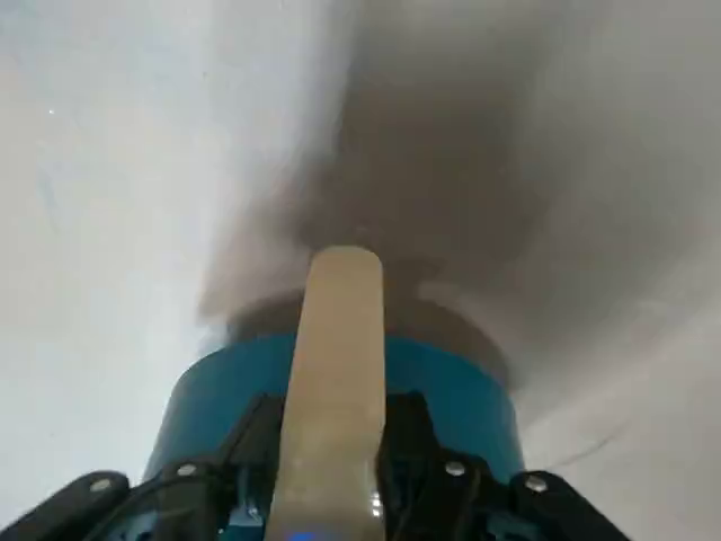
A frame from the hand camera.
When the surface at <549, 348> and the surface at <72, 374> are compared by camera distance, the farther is the surface at <72, 374>.
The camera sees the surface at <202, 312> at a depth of 264 mm.
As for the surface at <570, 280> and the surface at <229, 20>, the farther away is the surface at <570, 280>.
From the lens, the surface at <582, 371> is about 285 mm away.
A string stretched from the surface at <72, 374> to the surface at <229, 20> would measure 280 mm.
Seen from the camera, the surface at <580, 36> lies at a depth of 155 mm.
